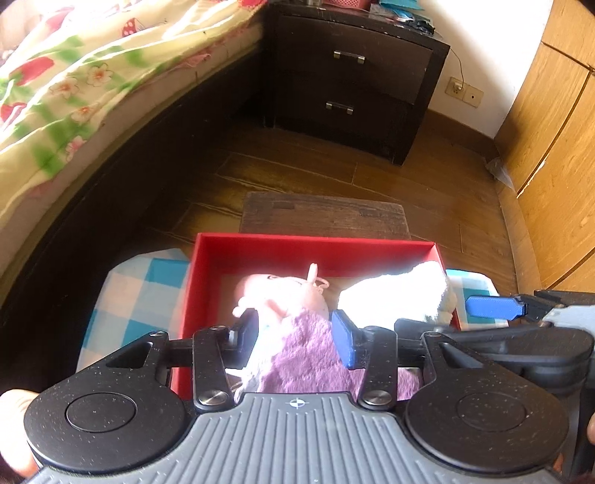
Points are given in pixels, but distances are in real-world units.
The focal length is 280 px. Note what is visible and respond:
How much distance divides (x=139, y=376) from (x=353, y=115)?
94.0 cm

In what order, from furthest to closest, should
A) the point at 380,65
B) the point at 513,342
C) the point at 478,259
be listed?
the point at 478,259 → the point at 380,65 → the point at 513,342

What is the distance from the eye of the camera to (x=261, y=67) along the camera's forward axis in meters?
0.766

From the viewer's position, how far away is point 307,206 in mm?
440

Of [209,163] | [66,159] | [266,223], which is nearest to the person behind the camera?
[66,159]

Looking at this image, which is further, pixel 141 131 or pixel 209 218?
pixel 209 218

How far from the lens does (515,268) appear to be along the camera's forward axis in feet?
2.364

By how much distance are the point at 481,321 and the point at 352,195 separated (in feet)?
1.868

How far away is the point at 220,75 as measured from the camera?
1.905 ft

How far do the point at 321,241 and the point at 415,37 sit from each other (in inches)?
27.41

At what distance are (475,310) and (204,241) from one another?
0.918 feet

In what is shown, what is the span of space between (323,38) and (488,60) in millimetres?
742

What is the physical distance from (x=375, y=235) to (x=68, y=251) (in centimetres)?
49.0

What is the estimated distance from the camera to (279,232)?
409mm

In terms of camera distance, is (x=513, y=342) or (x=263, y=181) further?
(x=263, y=181)

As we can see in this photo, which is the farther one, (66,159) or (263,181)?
(263,181)

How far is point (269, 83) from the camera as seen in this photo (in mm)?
822

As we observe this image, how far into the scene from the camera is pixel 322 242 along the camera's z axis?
0.995 feet

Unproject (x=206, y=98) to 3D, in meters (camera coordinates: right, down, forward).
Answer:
(-0.217, -0.367, 0.568)

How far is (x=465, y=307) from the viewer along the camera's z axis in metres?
0.343

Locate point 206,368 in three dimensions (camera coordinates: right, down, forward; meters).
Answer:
(-0.027, 0.035, 0.075)

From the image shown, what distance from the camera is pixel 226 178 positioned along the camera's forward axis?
2.695ft

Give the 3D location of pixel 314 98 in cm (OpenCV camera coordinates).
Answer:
(5.8, -50.8, 82.3)
